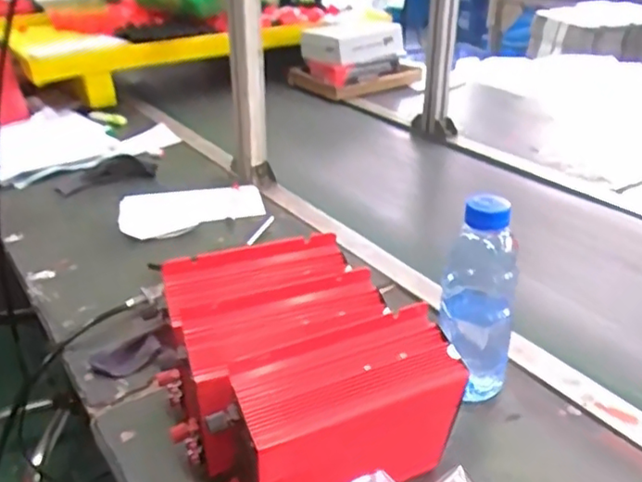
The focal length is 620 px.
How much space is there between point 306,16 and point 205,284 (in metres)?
1.214

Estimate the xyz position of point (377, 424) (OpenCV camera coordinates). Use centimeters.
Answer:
(4.1, 13.4, 45.4)

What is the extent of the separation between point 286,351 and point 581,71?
1760 mm

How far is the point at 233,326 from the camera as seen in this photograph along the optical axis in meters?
0.509

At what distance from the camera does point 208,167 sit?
112.0 cm

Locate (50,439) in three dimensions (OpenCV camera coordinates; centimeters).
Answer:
(-58.0, 42.7, 137.2)

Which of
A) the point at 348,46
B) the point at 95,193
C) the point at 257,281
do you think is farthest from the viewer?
the point at 348,46

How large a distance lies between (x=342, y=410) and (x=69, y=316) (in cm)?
43.7

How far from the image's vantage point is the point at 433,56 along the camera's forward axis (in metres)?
1.174

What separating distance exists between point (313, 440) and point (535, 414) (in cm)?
27.7

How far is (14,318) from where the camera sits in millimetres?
1152

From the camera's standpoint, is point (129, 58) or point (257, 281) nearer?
point (257, 281)

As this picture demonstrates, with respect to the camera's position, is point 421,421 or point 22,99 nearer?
point 421,421

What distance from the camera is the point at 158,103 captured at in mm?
1374

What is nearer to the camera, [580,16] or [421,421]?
[421,421]

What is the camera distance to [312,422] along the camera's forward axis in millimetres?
435

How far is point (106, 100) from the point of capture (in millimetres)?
1304

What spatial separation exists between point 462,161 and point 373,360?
2.556 feet

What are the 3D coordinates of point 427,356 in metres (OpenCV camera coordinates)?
(0.082, 0.089, 0.477)

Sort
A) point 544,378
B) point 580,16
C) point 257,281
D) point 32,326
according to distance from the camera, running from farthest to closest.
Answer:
point 580,16 > point 32,326 > point 544,378 > point 257,281

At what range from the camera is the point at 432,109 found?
1.215 metres

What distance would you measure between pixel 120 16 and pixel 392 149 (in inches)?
27.70

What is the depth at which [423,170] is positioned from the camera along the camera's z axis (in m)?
1.192
